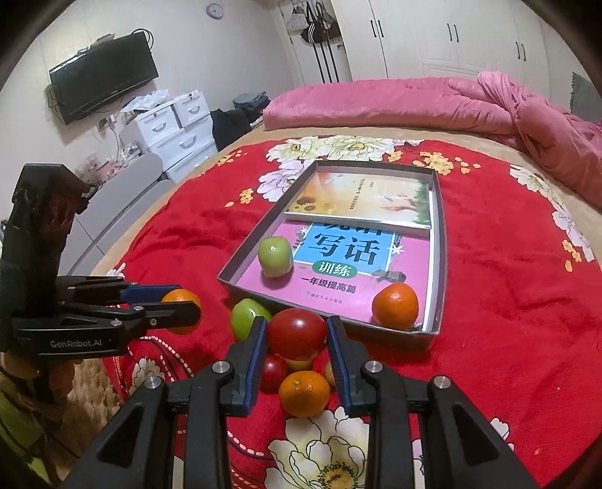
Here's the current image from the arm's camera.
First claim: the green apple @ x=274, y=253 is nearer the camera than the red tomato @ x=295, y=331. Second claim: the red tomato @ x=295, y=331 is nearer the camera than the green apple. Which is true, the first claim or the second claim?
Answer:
The second claim.
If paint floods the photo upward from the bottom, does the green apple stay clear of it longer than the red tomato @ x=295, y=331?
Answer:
Yes.
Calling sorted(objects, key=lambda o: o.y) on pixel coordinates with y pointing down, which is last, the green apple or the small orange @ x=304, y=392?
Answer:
The small orange.
